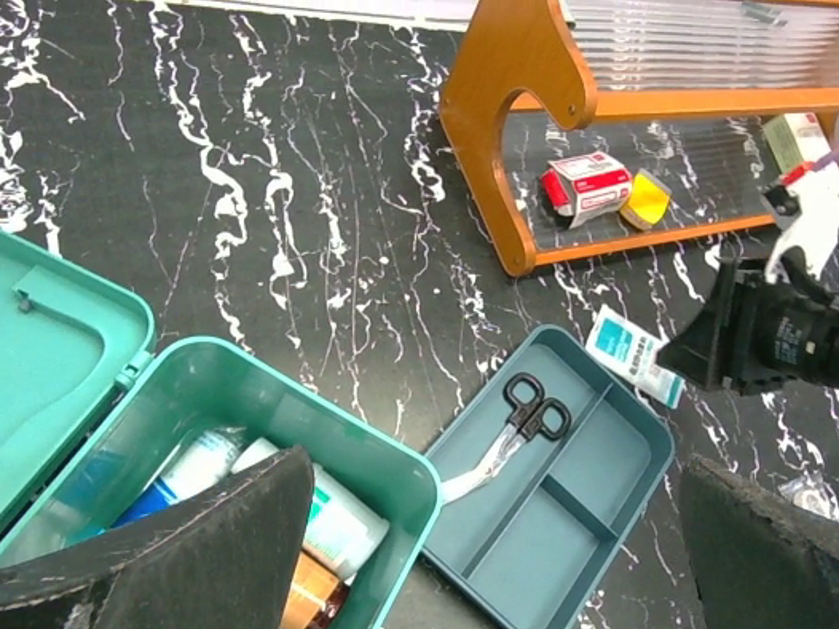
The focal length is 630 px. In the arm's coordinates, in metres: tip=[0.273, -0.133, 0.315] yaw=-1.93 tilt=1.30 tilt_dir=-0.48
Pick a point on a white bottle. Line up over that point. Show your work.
White bottle: pixel (345, 532)
Spot straight below the gripper: (317, 575)
Offset right in the image ≈ 0.014 m
Offset up in the image ≈ 0.026 m
Image right, in the arm's axes = (cos(yaw), sin(yaw)) = (cos(-1.93), sin(-1.93)) = (-0.352, -0.936)
Image up, in the arm's axes = (-sin(yaw), cos(yaw)) = (0.936, -0.352)
Move = offset right × image right + offset up × image up = 0.014 × (-0.352, -0.936) + 0.026 × (0.936, -0.352) = (0.019, -0.022) m
Target = tip + move = (0.273, -0.133) + (0.019, -0.022) = (0.292, -0.155) m
Distance to move = √(0.019² + (-0.022)²) = 0.029 m
Lined up before the move (within 0.02 m)? 0.029 ≥ 0.02, so no
